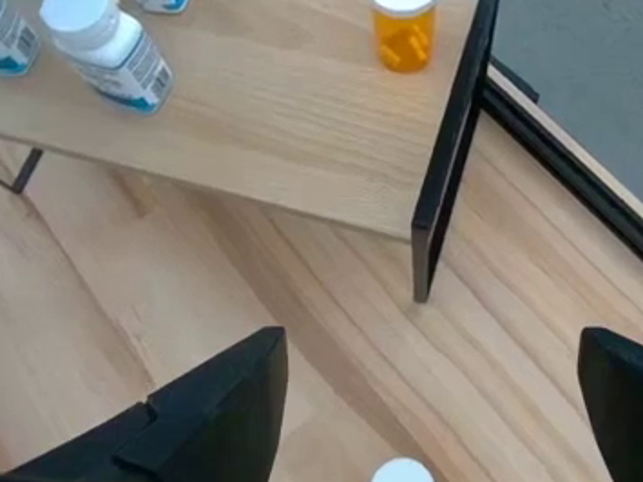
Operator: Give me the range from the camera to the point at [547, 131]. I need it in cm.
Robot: about 51.9 centimeters
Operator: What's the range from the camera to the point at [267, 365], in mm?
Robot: about 91 millimeters
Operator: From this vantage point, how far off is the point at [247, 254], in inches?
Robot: about 21.1 inches
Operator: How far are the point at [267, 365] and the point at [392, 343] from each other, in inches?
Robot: about 16.2 inches
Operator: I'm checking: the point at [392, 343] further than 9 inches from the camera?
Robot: yes
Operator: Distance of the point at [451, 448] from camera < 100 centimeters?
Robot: yes
